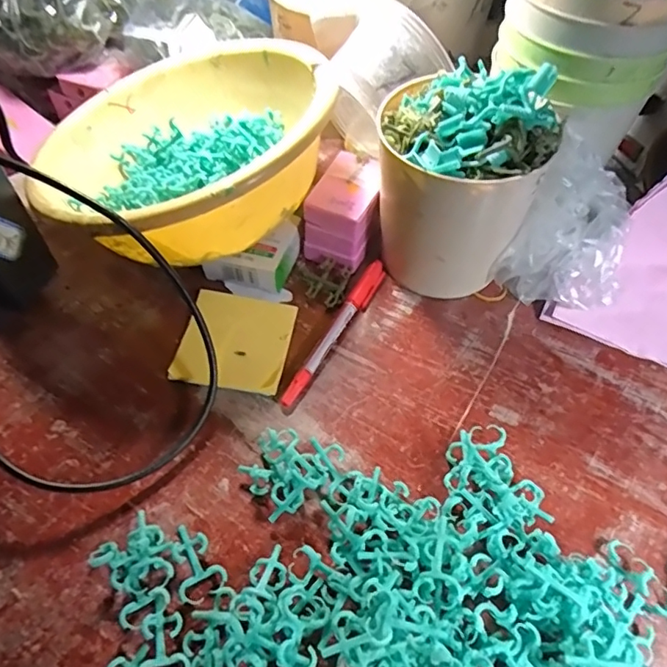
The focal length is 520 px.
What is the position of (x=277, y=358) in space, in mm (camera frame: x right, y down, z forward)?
(-39, 18, 364)

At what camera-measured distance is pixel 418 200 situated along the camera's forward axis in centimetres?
33.0

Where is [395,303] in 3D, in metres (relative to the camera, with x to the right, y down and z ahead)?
(0.048, -0.023, 0.400)

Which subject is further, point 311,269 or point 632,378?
point 311,269

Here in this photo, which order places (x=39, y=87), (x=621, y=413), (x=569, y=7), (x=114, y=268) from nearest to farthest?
1. (x=569, y=7)
2. (x=621, y=413)
3. (x=114, y=268)
4. (x=39, y=87)

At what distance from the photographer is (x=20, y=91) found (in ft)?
1.693

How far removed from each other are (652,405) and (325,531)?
0.234m

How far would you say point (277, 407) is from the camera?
34.7cm

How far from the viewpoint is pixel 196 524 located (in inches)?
11.93

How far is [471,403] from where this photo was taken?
350 millimetres

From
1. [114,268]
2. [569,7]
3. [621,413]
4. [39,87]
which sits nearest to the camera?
[569,7]

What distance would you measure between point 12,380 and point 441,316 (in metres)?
0.304

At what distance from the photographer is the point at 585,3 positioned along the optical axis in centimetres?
30.3

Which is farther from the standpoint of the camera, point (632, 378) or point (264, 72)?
point (264, 72)

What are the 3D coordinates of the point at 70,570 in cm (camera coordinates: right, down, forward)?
(-14.4, 13.0, 28.6)

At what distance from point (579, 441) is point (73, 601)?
0.310 m

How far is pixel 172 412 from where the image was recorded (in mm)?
342

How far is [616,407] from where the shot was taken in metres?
0.349

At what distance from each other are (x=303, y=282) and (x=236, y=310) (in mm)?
56

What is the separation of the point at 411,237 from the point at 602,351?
16.0cm

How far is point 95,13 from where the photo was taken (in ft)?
1.500

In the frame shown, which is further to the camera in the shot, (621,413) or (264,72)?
(264,72)

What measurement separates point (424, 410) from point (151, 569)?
0.615ft
